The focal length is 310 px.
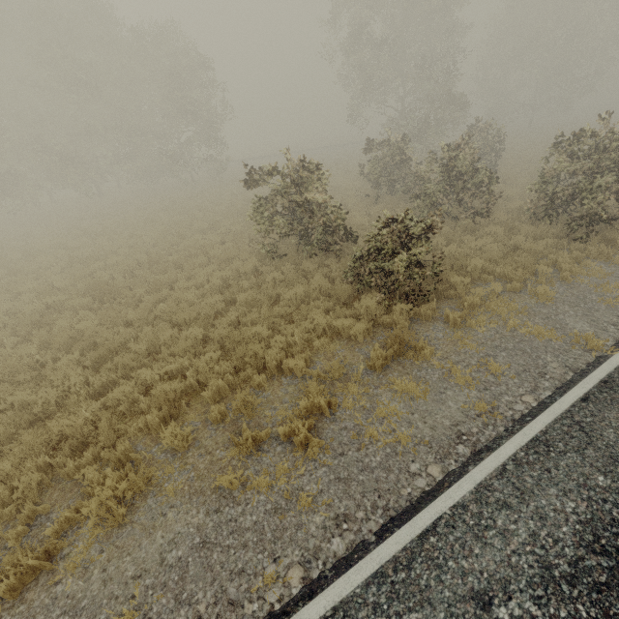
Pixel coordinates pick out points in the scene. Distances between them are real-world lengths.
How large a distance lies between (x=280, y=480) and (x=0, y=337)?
10.1 metres

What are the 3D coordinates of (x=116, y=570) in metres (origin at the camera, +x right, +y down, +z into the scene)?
(-2.47, 3.33, 3.96)

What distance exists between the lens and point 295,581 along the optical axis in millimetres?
3637

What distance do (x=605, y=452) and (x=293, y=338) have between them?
5.82 meters

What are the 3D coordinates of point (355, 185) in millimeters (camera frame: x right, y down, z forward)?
(3210, -8684, 21625)

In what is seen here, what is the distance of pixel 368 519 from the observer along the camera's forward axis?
162 inches

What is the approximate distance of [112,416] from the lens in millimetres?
5941

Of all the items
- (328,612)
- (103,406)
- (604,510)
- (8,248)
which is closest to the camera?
(328,612)

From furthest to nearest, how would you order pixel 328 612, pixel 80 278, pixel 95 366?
pixel 80 278
pixel 95 366
pixel 328 612

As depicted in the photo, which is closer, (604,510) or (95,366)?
(604,510)

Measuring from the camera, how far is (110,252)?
49.1 ft

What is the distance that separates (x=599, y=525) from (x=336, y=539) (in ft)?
10.2

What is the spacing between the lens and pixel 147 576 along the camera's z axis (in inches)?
152

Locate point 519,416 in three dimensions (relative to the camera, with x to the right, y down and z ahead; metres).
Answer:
(3.52, 1.79, 5.18)

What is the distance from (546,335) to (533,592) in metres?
5.21

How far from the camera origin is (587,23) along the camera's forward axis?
31.9m

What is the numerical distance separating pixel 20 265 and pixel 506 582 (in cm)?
1870

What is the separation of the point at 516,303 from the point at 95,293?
12988mm

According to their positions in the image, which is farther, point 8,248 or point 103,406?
point 8,248

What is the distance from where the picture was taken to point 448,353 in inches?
264

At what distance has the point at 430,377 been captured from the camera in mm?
6168

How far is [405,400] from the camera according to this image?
5703mm

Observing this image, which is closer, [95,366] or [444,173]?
[95,366]
